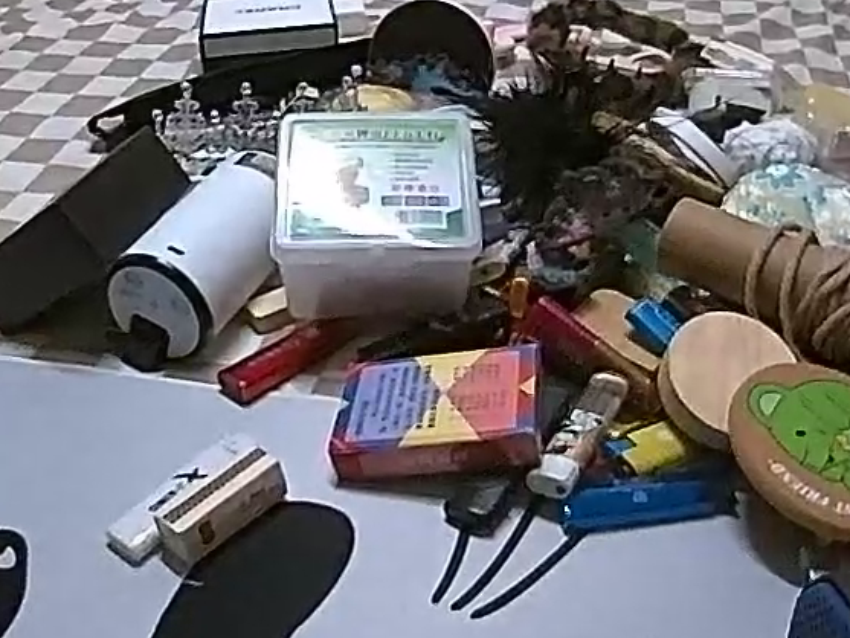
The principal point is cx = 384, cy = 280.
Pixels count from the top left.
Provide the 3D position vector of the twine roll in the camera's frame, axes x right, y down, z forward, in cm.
(20.8, -0.2, 40.1)
